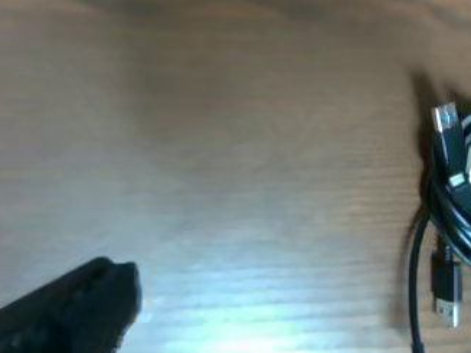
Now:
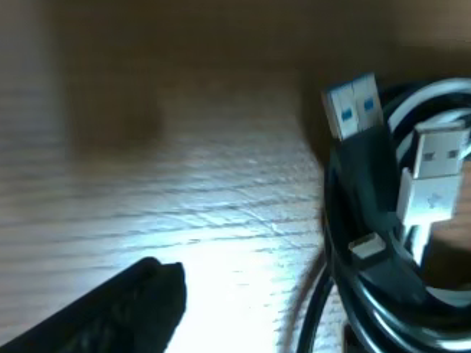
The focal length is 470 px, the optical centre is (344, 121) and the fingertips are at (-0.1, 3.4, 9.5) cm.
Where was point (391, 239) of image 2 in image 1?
[467, 178]
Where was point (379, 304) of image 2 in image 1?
[459, 215]
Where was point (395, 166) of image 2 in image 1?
[461, 148]
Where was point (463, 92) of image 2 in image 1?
out of view
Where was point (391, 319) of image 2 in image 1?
[465, 225]
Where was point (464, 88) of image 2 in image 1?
out of view
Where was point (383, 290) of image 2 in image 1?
[462, 209]
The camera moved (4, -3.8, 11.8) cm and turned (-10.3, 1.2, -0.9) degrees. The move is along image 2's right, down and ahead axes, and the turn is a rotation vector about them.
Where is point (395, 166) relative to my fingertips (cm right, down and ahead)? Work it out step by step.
Match in image 1: (461, 148)
Lens distortion: small
With the camera's turn undone = (461, 148) rotated by (10.3, -1.2, 0.9) degrees = (451, 65)
Shift in y = 65 - 166 = -101 px
Pixels from centre = 65 - 121 = -56 px
Depth = (focal length · move down - pixels from centre · move ahead) / shift = (470 · (-3.8) - (-56) · 11.8) / (-101) = (-1786 - (-660.8)) / (-101) = -1125.2 / (-101) = 11.1 cm
Right of the camera = (x - centre x) · depth / focal length = (395 - 344) · 11.1 / 470 = 1.2 cm
Down from the camera = (y - centre y) · depth / focal length = (166 - 121) · 11.1 / 470 = 1.1 cm
Offset = (right, down, depth) - fingertips = (1.2, 1.1, 11.1) - (-0.1, 3.4, 9.5) = (1.3, -2.3, 1.6) cm
If I closed now, would that point be between the fingertips? no
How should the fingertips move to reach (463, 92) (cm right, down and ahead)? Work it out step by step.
Match in image 1: out of view, so can't triangulate
Depth by eye ≈ 13.2 cm
Right of the camera = (x - centre x) · depth / focal length = (463 - 344) · 13.2 / 470 = 3.3 cm
Down from the camera = (y - centre y) · depth / focal length = (92 - 121) · 13.2 / 470 = -0.8 cm
Offset = (right, down, depth) - fingertips = (3.3, -0.8, 13.2) - (-0.1, 3.4, 9.5) = (3.4, -4.2, 3.7) cm
If I closed now, would that point be between the fingertips? no
